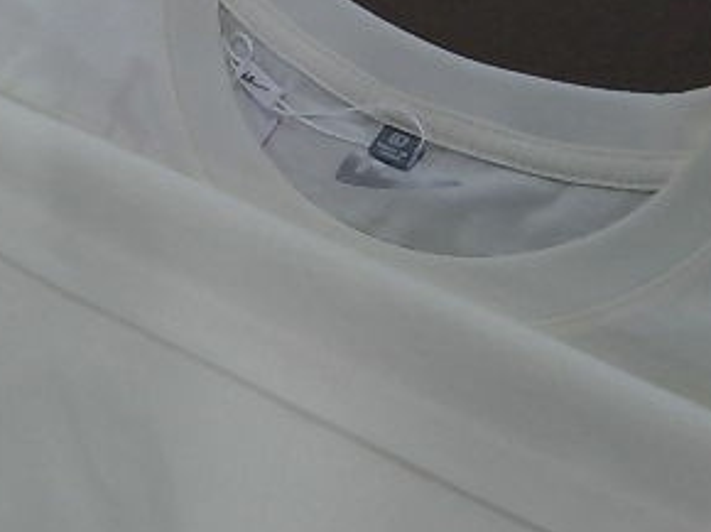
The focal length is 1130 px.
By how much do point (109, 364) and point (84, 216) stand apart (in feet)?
0.155

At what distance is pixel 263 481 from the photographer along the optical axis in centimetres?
34.2

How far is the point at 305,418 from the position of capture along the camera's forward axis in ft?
1.114

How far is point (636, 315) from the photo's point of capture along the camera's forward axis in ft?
1.065

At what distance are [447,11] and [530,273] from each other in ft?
0.281

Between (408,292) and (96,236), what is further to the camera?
(96,236)

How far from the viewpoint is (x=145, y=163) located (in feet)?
1.159

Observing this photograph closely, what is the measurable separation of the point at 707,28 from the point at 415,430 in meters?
0.143

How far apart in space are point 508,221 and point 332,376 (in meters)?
0.069

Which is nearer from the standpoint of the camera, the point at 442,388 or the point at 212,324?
the point at 442,388

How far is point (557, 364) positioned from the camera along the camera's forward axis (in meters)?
0.309

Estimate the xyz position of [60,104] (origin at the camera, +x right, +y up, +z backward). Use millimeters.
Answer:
(-100, 54, -374)

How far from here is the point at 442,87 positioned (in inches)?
13.45

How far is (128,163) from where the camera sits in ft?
1.155

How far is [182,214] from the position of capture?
345mm

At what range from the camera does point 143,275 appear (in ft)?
1.159

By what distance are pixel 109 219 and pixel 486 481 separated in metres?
0.139

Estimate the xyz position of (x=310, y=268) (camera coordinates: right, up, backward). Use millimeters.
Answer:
(-13, -1, -331)

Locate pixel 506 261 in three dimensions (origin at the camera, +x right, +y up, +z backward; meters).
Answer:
(0.043, 0.002, -0.331)

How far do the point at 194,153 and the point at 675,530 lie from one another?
0.180 m

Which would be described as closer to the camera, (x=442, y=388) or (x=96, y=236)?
(x=442, y=388)
